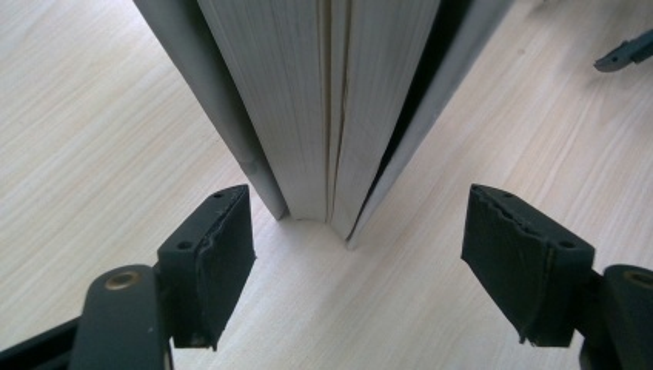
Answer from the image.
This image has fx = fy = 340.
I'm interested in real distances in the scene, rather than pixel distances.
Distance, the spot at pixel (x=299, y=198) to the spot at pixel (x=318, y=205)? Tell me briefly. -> 0.6 inches
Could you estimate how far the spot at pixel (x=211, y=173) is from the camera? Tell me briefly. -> I'd say 9.3 inches.
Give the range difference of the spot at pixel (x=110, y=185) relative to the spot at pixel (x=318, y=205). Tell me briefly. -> About 1.8 inches.
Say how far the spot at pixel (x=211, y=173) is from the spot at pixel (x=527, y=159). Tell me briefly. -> roughly 8.9 inches
